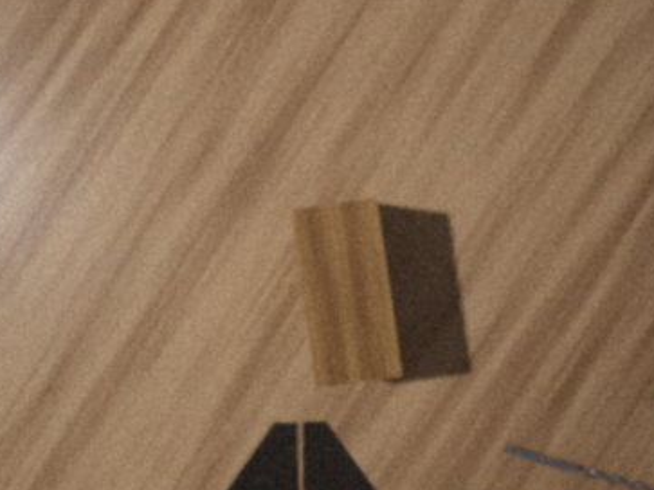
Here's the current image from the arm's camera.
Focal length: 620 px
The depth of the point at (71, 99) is 21.9 centimeters.
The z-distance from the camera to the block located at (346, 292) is 19.1 centimeters.
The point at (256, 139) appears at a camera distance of 22.0 centimeters.
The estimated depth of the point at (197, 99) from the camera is 21.9 centimeters.
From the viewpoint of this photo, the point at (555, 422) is 22.2 centimeters away.
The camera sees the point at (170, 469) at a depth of 22.2 centimeters.
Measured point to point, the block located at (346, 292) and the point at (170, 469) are 9.6 centimeters apart.
